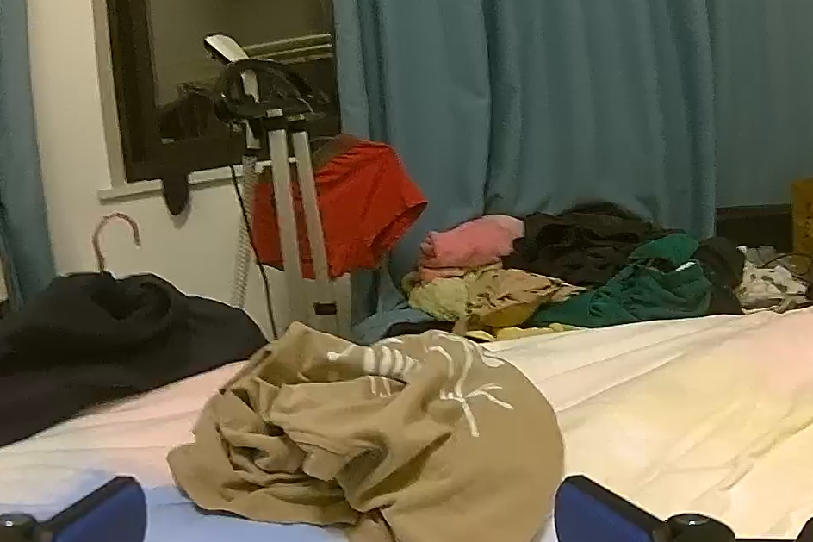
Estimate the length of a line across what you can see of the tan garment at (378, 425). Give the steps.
True span ≈ 13.8 cm
Opposite edges: (346, 524), (407, 336)
Span in the image = √((407 - 346)² + (524 - 336)²) = 198 px
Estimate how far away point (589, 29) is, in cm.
148.8
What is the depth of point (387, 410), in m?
0.39
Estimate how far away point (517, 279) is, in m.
1.35
